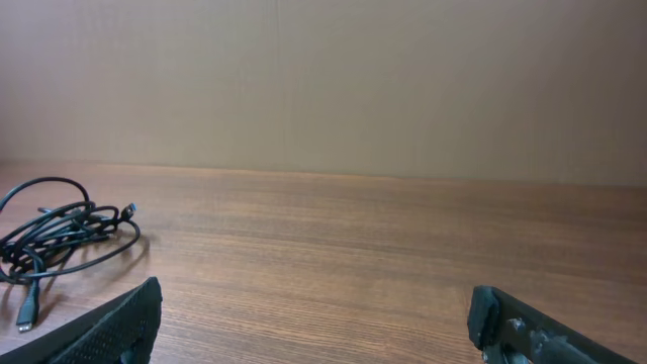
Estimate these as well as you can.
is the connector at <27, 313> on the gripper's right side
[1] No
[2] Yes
[1]
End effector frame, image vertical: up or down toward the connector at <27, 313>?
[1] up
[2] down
[2]
